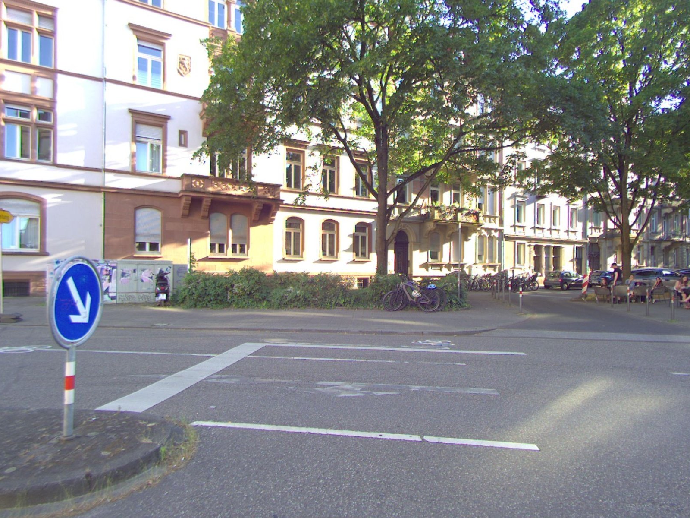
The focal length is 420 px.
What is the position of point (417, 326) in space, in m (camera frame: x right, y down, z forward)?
(1.84, 1.65, 10.89)

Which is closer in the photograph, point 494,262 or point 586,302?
point 586,302

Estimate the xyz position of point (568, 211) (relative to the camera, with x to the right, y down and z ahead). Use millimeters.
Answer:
(20986, -4273, 40613)

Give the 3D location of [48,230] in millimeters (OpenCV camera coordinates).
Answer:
(-13091, -1200, 18393)

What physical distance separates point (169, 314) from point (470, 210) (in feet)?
79.6

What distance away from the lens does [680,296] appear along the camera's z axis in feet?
55.9

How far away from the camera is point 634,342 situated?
366 inches

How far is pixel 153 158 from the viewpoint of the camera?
21.2 metres

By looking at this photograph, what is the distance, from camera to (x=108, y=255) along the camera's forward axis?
63.9ft

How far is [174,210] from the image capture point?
828 inches

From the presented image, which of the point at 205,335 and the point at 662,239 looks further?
the point at 662,239

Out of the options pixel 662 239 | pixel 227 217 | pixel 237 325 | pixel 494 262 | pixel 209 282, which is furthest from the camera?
pixel 662 239

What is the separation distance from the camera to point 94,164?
1937 cm

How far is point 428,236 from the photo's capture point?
30.6 meters

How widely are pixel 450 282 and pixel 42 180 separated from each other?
17652 millimetres

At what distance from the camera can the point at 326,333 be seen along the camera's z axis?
990 cm

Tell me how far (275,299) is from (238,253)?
29.0 ft

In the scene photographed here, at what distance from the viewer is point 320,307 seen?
1402cm

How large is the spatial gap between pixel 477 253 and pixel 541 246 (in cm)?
796

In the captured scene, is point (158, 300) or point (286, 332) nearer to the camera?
point (286, 332)

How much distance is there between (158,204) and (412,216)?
16.3 m

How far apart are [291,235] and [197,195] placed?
19.2 feet

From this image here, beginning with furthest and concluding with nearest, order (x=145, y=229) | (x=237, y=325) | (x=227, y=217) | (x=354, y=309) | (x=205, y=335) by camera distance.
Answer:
(x=227, y=217)
(x=145, y=229)
(x=354, y=309)
(x=237, y=325)
(x=205, y=335)
